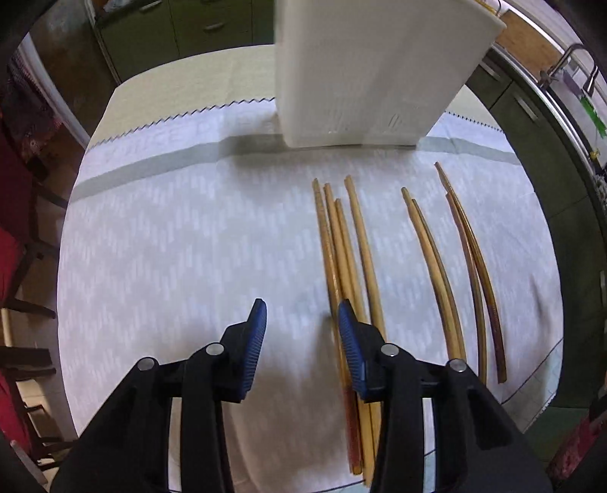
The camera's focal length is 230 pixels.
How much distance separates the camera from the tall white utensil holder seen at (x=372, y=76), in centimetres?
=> 11.0 cm
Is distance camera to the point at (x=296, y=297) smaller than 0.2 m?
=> yes
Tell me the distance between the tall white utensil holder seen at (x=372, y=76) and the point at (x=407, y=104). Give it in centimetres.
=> 4.4 cm
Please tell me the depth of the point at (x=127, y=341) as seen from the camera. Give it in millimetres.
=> 125 mm
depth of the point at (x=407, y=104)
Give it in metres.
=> 0.136 m
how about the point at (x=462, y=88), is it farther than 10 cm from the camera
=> yes
